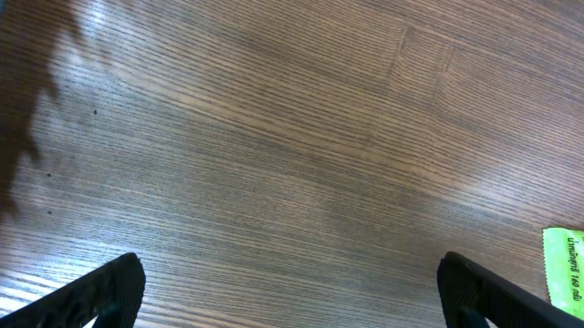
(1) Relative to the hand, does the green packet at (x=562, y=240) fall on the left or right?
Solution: right
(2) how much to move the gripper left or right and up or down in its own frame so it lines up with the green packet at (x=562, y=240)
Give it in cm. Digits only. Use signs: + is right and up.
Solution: [20.6, -7.8]
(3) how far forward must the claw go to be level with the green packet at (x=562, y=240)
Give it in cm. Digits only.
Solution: 10.5
